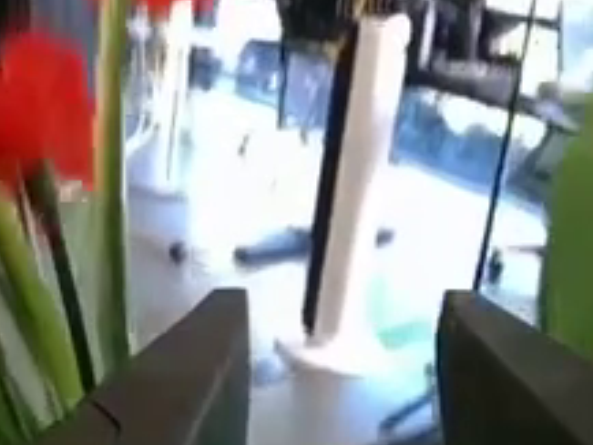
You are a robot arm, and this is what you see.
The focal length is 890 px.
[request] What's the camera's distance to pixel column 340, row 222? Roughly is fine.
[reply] 94in or so.
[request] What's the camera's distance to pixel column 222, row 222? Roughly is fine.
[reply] 132in or so.
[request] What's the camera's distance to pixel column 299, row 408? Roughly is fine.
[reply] 87in or so.
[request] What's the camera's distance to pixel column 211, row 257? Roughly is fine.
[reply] 119in or so.
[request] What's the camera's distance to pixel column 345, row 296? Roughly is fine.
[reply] 97in or so.
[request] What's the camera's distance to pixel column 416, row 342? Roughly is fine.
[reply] 105in or so.
